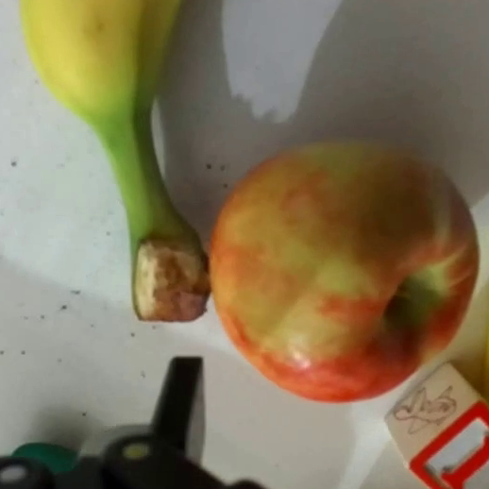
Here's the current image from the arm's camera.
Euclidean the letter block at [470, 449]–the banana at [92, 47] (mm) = 154
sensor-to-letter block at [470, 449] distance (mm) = 209
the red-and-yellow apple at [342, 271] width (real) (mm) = 67
